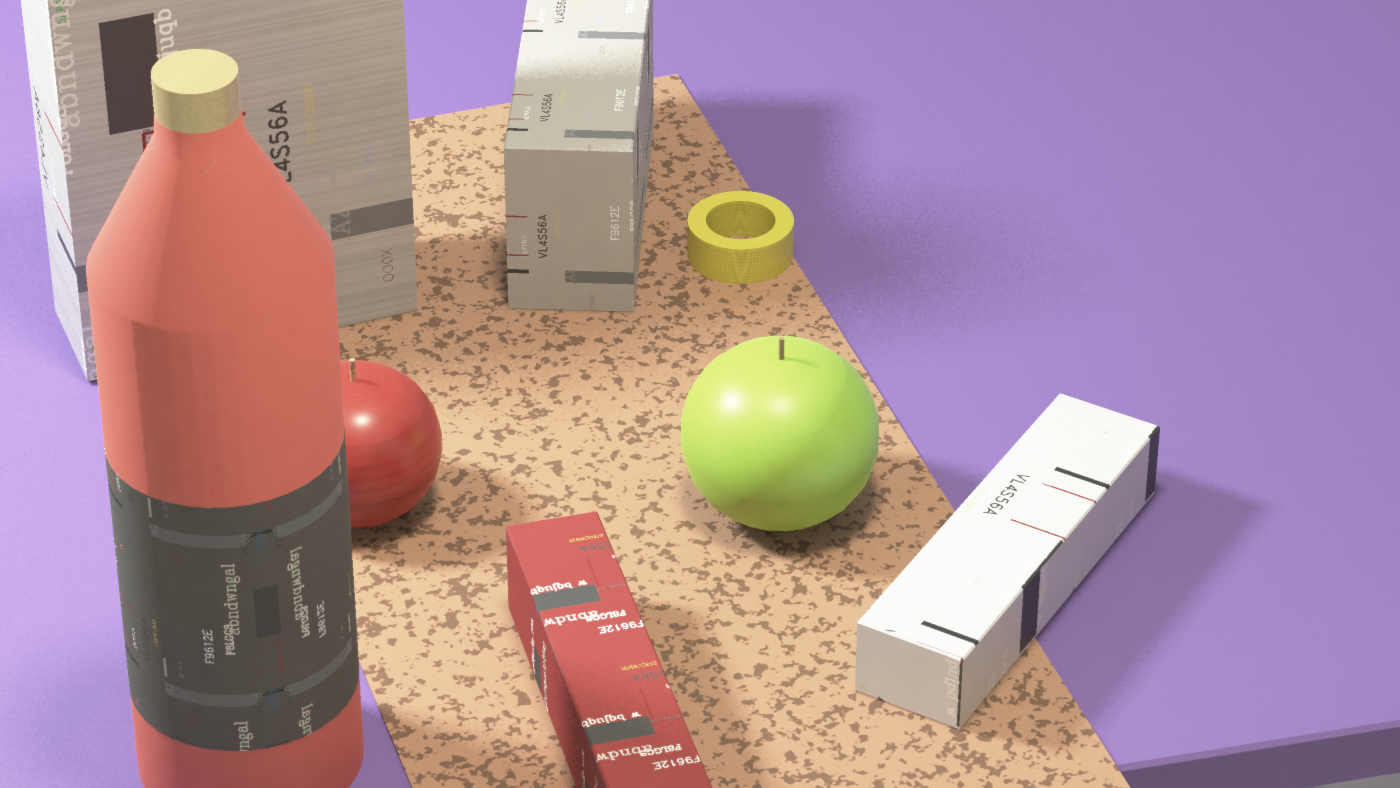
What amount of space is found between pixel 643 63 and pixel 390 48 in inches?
5.81

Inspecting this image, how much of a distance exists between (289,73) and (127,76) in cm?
7.1

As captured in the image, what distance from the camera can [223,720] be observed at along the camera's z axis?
4.966 ft

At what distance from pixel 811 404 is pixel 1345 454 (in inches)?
9.87

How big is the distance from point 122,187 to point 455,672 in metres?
0.273

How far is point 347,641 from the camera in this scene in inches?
60.28

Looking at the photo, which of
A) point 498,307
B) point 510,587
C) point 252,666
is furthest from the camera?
point 498,307

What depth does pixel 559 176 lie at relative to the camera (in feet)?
5.852

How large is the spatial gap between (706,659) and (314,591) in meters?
0.198

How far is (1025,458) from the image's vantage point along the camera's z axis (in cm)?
167.7

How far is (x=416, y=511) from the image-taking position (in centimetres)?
170.6

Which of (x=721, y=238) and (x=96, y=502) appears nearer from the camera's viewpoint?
(x=96, y=502)

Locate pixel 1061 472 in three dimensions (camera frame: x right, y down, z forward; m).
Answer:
(0.149, 0.032, 1.669)

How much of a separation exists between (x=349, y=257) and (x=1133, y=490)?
366 millimetres

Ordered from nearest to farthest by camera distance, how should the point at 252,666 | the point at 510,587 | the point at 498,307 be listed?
1. the point at 252,666
2. the point at 510,587
3. the point at 498,307

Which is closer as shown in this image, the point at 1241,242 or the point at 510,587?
the point at 510,587

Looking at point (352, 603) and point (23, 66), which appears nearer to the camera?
point (352, 603)

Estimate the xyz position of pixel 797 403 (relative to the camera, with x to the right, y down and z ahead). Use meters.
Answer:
(0.040, 0.004, 1.649)

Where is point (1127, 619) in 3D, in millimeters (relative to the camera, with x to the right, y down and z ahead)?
(174, 92, 1651)

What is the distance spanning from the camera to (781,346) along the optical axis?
1659mm

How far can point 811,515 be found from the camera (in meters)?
1.666

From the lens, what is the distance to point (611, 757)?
151.2 centimetres

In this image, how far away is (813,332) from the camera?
71.37 inches
